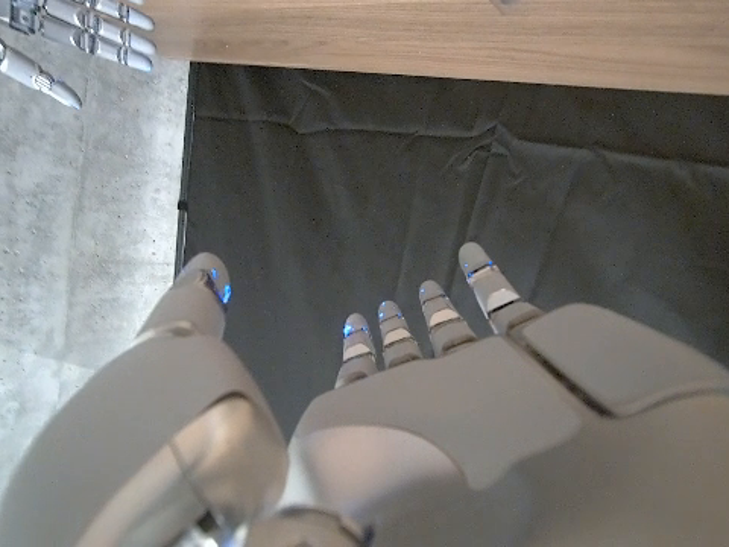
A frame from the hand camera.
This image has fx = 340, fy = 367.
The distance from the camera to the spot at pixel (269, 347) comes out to 29.7 inches.
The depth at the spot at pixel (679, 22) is 11.7 inches.
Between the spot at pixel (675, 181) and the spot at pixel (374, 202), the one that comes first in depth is the spot at pixel (675, 181).
